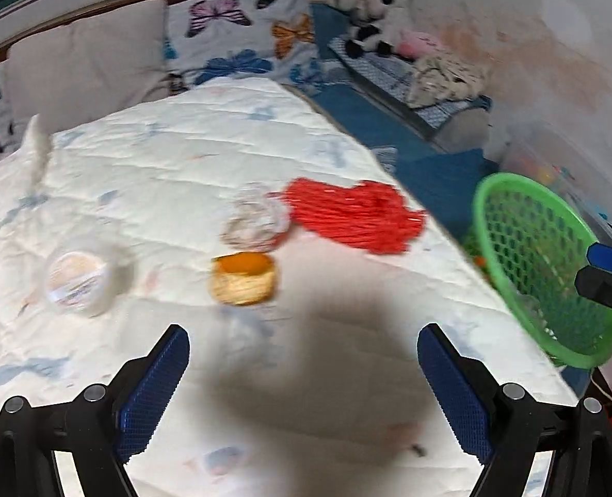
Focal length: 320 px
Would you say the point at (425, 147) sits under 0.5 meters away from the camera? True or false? false
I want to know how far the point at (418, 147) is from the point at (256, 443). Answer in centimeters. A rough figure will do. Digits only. 97
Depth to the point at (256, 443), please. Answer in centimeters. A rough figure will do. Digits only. 16
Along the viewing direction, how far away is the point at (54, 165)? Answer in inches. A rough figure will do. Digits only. 12
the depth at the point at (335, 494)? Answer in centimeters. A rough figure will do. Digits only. 14
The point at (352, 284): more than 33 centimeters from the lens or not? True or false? false
